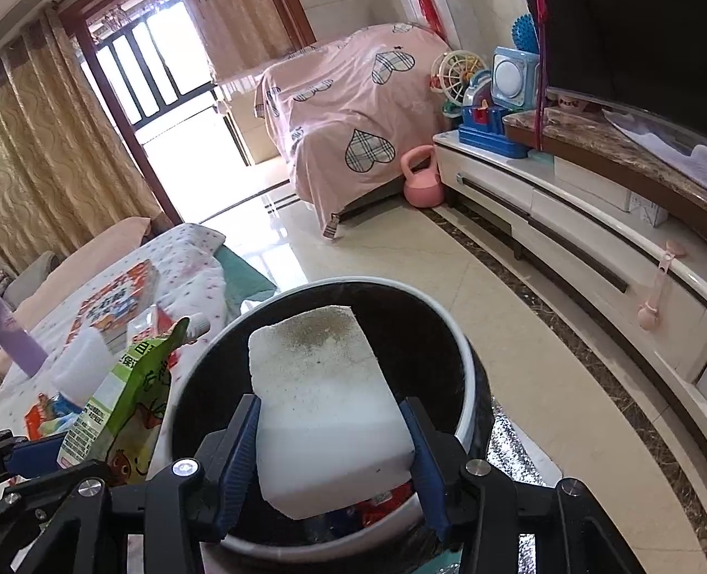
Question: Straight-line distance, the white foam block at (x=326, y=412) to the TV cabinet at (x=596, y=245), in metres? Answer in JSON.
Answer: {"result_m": 0.75}

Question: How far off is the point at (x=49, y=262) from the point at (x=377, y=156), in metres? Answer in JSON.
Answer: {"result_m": 2.33}

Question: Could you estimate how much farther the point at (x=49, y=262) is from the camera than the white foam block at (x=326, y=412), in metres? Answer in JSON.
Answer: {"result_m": 1.60}

